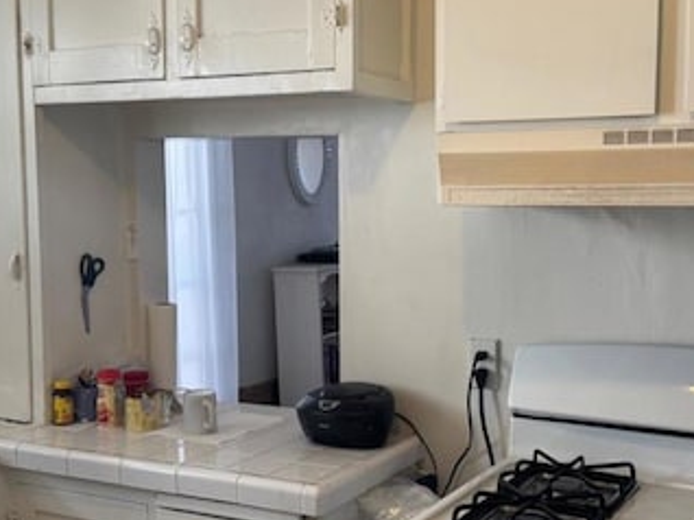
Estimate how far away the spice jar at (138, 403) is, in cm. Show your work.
Edges: (135, 368), (139, 431)
True size ≈ 15.2 cm
Apparent size = √((139 - 135)² + (431 - 368)²) = 63 px
Focal length ≈ 990 px
Distance from the camera = focal length · true size / apparent size = 990 · 15.2 / 63 = 238.9 cm
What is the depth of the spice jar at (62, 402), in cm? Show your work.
Edges: (63, 378), (62, 426)
True size ≈ 11.7 cm
Apparent size = √((63 - 62)² + (426 - 378)²) = 48 px
Distance from the camera = focal length · true size / apparent size = 990 · 11.7 / 48 = 241.3 cm
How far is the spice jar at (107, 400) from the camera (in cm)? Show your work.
Edges: (109, 367), (109, 425)
True size ≈ 14.2 cm
Apparent size = 425 - 367 = 58 px
Distance from the camera = focal length · true size / apparent size = 990 · 14.2 / 58 = 242.4 cm
